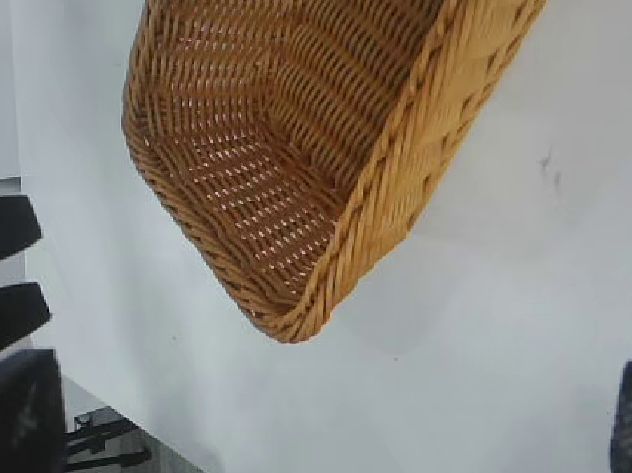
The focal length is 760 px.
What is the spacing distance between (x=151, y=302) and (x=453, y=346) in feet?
0.94

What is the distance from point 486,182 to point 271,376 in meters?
0.21

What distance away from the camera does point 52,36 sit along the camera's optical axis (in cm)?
64.5

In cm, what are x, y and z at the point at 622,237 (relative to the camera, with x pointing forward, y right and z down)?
(30.1, 12.2, 0.0)

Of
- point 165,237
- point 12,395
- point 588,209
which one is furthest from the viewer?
point 165,237

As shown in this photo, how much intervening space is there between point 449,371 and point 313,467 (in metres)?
0.14

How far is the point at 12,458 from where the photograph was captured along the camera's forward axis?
0.347ft

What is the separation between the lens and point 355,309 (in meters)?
0.42

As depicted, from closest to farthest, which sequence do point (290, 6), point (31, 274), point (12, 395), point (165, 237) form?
point (12, 395) < point (290, 6) < point (165, 237) < point (31, 274)

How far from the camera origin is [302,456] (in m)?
0.47

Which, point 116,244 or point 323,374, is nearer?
point 323,374

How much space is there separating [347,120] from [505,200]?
0.10 metres

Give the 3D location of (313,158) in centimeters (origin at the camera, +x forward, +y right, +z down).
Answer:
(41.6, -0.2, -4.3)

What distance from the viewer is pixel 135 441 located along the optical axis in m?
2.11

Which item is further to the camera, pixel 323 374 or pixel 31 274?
pixel 31 274

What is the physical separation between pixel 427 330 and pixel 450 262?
0.131 ft

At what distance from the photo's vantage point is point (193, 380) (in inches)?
21.95

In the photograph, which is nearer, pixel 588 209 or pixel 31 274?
pixel 588 209

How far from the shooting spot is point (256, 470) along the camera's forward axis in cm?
51.1

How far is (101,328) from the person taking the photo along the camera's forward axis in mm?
654

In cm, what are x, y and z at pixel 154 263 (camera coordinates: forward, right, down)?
(57.7, -12.1, 2.0)

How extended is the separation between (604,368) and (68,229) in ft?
1.62

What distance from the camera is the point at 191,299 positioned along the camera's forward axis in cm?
54.6
